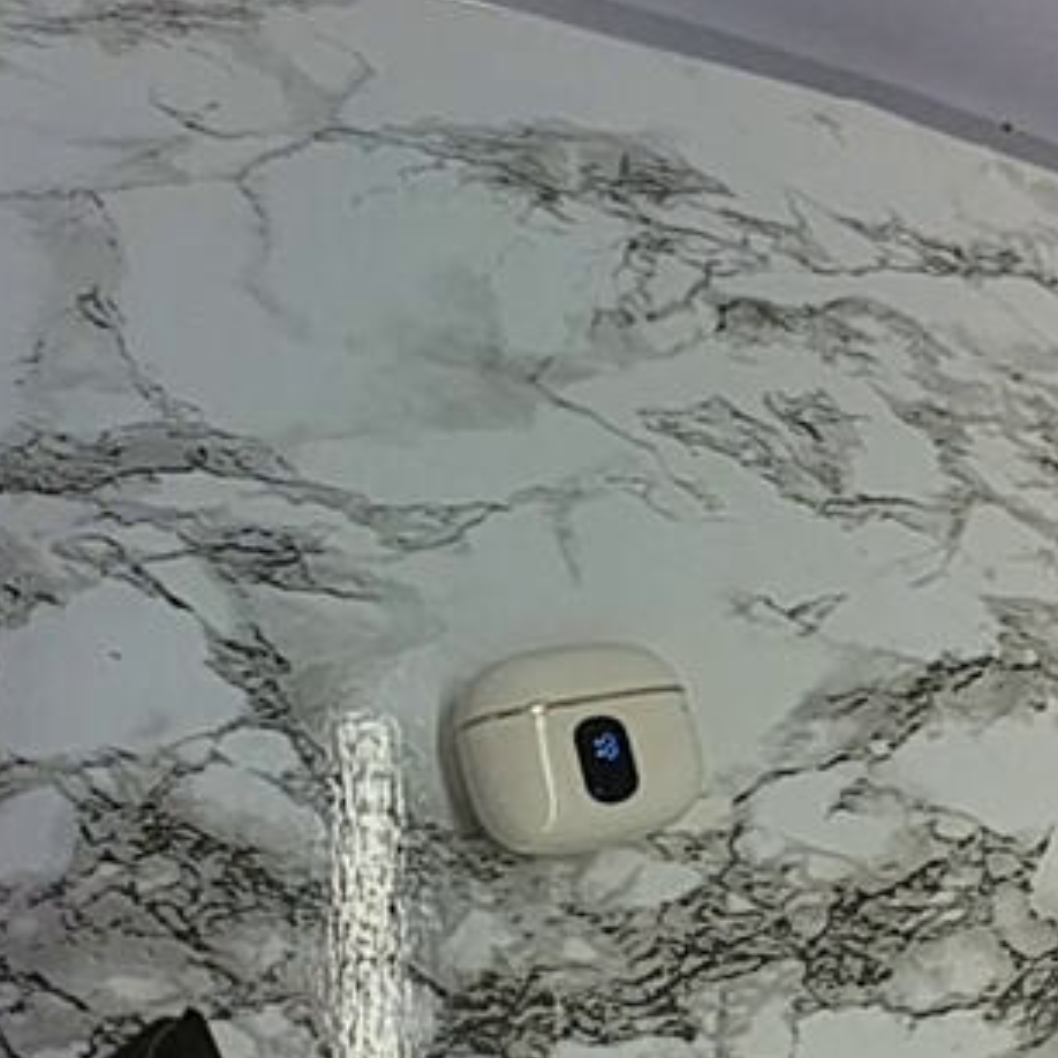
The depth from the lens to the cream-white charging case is twenty-four centimetres.
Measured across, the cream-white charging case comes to five centimetres.
